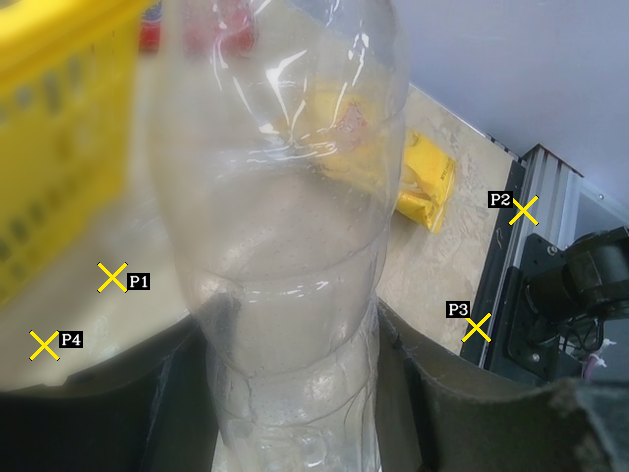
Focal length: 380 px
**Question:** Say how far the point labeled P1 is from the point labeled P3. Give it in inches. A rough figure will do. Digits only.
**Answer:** 16

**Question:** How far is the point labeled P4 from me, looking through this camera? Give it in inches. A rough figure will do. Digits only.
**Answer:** 12

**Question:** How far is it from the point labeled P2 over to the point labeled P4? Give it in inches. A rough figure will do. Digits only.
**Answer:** 24

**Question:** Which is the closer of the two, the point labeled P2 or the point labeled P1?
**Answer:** point labeled P1

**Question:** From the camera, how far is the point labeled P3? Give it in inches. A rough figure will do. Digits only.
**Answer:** 18

